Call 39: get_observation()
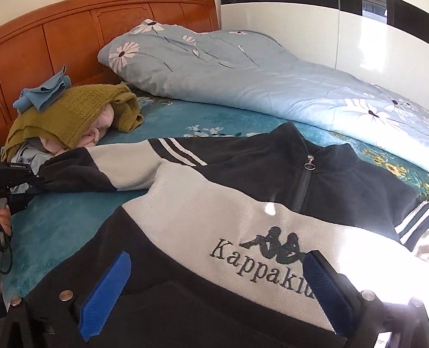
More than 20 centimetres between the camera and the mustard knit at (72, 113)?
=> yes
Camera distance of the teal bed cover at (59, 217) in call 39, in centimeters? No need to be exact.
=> In camera coordinates, the teal bed cover at (59, 217) in call 39 has a depth of 27 centimetres.
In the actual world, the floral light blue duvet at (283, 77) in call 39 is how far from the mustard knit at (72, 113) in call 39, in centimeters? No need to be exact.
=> The distance of the floral light blue duvet at (283, 77) in call 39 from the mustard knit at (72, 113) in call 39 is about 68 centimetres.
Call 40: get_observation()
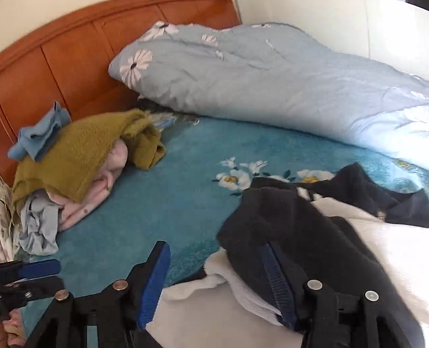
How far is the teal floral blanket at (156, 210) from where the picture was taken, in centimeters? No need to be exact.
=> The teal floral blanket at (156, 210) is at a depth of 31 centimetres.
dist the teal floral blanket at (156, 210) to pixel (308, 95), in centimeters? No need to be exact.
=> Going straight from the teal floral blanket at (156, 210) to pixel (308, 95) covers 39 centimetres.
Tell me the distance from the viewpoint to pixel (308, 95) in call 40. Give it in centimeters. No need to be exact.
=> The distance from the camera to pixel (308, 95) in call 40 comes out to 40 centimetres.
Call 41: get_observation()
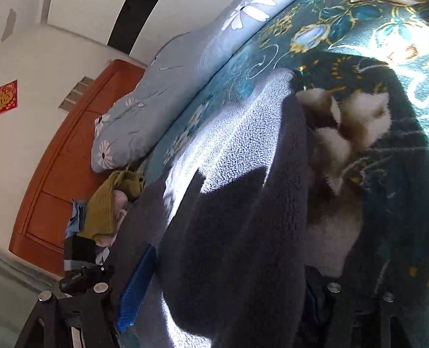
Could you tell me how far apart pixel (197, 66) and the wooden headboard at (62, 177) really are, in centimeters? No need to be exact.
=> Pixel (197, 66) and the wooden headboard at (62, 177) sit about 102 centimetres from each other.
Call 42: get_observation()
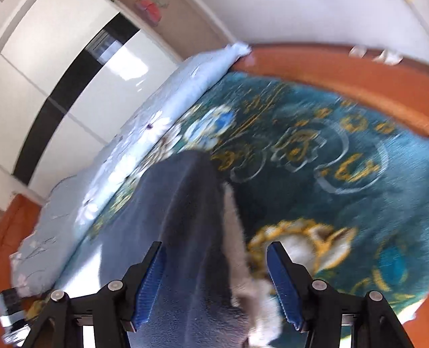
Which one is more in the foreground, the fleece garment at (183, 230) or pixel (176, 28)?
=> Of the two, the fleece garment at (183, 230) and pixel (176, 28), the one nearest the camera is the fleece garment at (183, 230).
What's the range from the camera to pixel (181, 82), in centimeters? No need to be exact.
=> Pixel (181, 82) has a depth from the camera of 71 centimetres.
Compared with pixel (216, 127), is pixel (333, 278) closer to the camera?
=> yes
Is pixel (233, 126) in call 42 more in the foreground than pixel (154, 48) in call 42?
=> yes
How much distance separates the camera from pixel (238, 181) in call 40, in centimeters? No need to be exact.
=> Pixel (238, 181) in call 40 has a depth from the camera of 33 centimetres.
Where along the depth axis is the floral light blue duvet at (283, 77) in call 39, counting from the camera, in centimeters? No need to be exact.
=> Relative to the camera, the floral light blue duvet at (283, 77) in call 39 sits at a depth of 67 centimetres.
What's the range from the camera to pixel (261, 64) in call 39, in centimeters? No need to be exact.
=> The estimated depth of pixel (261, 64) in call 39 from the camera is 94 centimetres.
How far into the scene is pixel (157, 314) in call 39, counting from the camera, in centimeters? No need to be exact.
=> Relative to the camera, pixel (157, 314) in call 39 sits at a depth of 14 centimetres.
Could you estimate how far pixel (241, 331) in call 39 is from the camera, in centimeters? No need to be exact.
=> The depth at pixel (241, 331) in call 39 is 13 centimetres.
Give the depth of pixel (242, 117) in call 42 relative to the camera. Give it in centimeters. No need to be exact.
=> Seen from the camera, pixel (242, 117) in call 42 lies at a depth of 43 centimetres.
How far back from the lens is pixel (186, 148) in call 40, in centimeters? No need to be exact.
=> In camera coordinates, pixel (186, 148) in call 40 has a depth of 45 centimetres.
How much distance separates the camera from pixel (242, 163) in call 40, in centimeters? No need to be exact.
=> The camera sees pixel (242, 163) in call 40 at a depth of 36 centimetres.
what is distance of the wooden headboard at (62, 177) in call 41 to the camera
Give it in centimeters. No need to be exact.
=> From where the picture was taken, the wooden headboard at (62, 177) in call 41 is about 98 centimetres away.
